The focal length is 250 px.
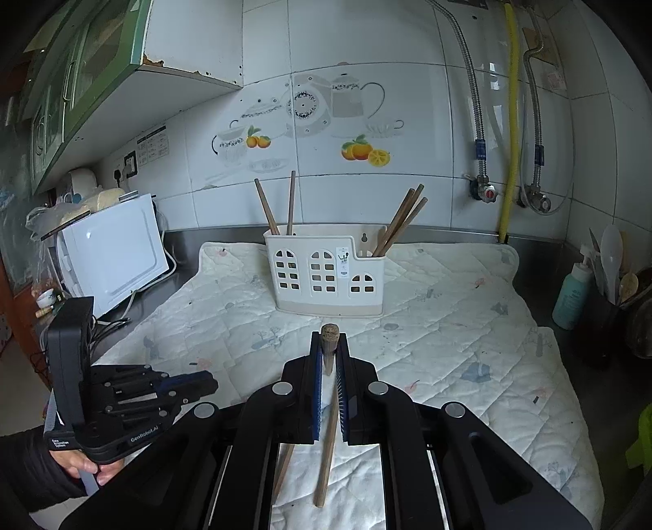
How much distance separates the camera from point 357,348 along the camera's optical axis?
34.8 centimetres

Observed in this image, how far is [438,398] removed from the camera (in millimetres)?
250

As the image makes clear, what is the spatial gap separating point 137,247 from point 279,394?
69.0cm

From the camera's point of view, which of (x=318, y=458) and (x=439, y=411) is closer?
(x=439, y=411)

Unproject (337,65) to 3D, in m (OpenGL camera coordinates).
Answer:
(0.025, 0.444, -0.385)

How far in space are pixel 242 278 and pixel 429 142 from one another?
1.696ft

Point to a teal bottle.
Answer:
[572, 294]

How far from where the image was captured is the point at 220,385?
0.29 metres

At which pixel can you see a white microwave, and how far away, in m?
(109, 252), 0.454 m

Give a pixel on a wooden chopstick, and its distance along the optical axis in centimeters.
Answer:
[329,445], 21.2 centimeters

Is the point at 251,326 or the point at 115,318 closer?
the point at 251,326

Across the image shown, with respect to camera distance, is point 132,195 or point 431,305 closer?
point 431,305

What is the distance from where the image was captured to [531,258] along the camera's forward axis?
422 mm

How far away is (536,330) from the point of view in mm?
296

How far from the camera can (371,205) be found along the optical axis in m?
0.51

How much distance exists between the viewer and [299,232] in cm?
43.6

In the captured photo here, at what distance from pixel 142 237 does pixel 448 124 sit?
0.79 meters

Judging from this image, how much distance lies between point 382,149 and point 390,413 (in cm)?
50.1

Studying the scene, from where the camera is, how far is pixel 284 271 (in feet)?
1.36

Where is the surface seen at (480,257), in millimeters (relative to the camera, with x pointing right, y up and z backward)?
(325, 41, -454)
